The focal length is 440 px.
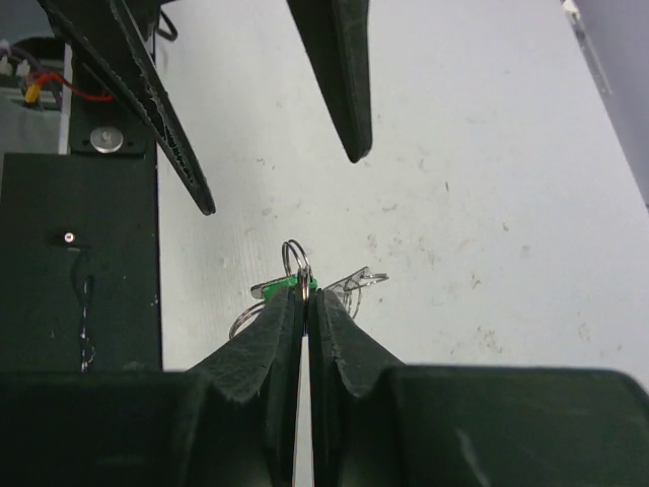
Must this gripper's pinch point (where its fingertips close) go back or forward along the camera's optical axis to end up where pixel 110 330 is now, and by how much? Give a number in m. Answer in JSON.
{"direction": "forward", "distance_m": 0.225}

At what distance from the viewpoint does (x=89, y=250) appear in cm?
39.0

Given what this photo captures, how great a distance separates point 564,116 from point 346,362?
0.74 meters

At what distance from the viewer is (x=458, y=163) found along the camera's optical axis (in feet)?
1.90

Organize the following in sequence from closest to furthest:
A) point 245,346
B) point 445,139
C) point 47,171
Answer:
point 245,346 → point 47,171 → point 445,139

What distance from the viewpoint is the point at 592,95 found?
0.73m

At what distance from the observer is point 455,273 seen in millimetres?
516

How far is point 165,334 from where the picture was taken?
1.276 ft

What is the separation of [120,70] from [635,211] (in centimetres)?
76.1

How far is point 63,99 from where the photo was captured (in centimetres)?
43.0

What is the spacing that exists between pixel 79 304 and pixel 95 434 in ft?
1.30

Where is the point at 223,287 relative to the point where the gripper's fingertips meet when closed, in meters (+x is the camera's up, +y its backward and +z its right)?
(-0.024, -0.272, -0.090)

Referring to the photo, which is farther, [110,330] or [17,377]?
[110,330]

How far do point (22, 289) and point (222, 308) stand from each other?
168 mm

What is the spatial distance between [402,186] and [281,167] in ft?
0.49

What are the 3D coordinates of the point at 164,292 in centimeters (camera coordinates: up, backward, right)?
(-4.5, -40.2, -14.7)

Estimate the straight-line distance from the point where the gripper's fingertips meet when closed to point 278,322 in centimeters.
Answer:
4.3

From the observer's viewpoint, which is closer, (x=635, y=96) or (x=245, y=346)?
(x=245, y=346)

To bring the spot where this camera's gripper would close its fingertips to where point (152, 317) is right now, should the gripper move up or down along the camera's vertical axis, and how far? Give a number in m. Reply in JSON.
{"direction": "down", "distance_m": 0.048}

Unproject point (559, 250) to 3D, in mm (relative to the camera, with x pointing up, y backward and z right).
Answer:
(-9, -585, 309)

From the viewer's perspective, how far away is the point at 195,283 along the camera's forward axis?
1.358 ft

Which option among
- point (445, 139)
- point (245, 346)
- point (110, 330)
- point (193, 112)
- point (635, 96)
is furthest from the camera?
point (635, 96)

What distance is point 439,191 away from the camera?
1.811 feet

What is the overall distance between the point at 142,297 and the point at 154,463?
15.49 inches

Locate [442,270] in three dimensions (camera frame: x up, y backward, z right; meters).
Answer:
(-0.031, -0.512, 0.136)

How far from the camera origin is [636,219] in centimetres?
65.9
